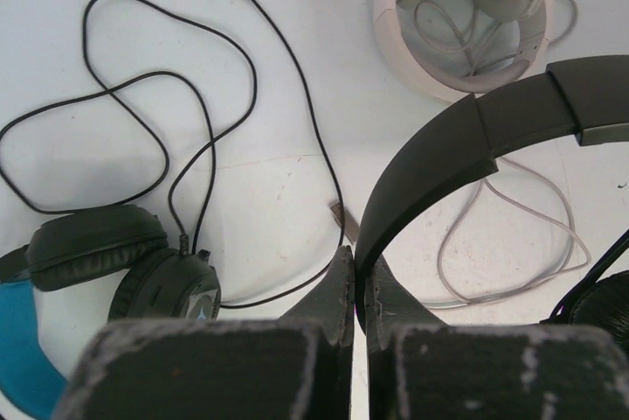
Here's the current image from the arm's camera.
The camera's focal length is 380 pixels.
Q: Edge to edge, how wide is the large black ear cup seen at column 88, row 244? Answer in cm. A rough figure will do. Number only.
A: 5
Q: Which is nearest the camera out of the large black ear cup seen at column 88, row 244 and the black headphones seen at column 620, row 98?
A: black headphones
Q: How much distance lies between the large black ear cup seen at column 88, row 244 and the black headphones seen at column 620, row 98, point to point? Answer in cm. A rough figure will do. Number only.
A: 34
